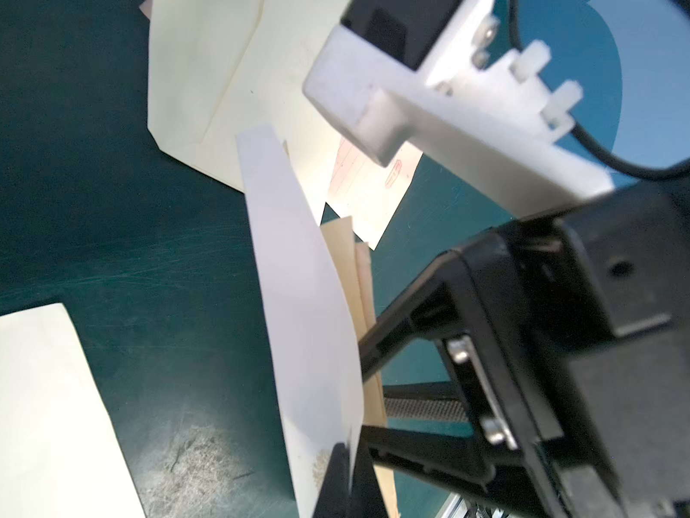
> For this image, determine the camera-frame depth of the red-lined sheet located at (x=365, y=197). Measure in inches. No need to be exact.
10 in
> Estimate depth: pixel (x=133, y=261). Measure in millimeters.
163 mm
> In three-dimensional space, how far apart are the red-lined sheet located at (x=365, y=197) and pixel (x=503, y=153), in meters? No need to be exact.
0.19 m
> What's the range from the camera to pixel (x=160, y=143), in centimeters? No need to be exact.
17 cm
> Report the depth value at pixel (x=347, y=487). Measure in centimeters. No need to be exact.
7 cm
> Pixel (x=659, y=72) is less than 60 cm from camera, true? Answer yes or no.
yes
